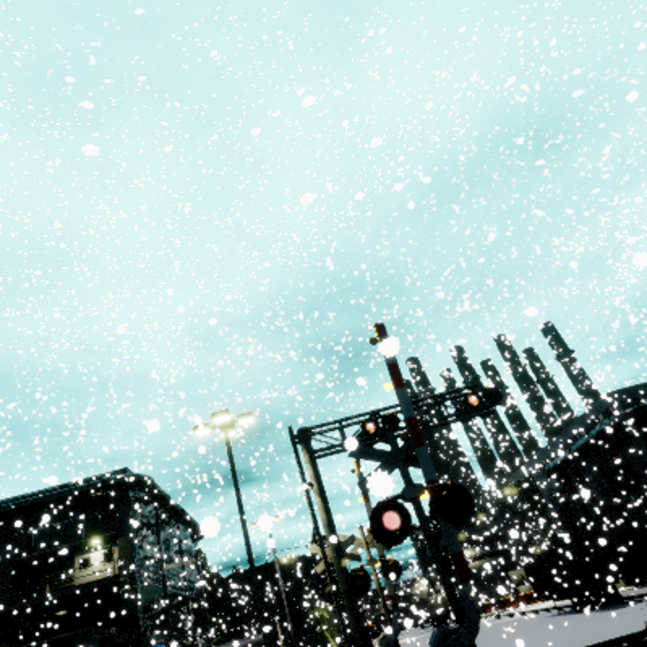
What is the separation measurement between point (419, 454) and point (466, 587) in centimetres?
233

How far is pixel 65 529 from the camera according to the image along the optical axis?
34612mm

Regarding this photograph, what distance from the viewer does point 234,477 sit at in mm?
19840

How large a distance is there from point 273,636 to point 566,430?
48268 millimetres

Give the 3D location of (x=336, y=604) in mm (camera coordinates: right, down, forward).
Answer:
(239, 9201, 17944)

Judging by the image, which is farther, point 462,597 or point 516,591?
point 516,591

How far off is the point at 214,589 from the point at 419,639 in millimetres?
28069

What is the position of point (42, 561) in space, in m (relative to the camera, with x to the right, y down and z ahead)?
(-18.79, 15.82, 33.44)

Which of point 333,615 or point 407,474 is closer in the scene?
point 407,474

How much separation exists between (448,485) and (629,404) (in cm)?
3186

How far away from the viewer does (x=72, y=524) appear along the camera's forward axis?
34.8 metres

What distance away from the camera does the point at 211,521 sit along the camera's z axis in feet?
12.0

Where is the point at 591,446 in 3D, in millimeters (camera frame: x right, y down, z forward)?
(18166, 8474, 39515)

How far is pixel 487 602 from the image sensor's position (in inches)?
3026

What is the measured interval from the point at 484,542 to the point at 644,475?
51.8m

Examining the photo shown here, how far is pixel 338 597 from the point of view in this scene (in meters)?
18.0

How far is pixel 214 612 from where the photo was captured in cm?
7038

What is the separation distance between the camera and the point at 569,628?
28.1m

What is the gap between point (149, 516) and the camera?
134ft

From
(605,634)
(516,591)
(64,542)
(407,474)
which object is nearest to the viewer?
(407,474)

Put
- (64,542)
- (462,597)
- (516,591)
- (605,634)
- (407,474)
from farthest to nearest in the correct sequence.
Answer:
(516,591), (64,542), (605,634), (407,474), (462,597)

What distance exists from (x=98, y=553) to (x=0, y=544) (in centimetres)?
687

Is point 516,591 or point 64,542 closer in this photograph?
point 64,542
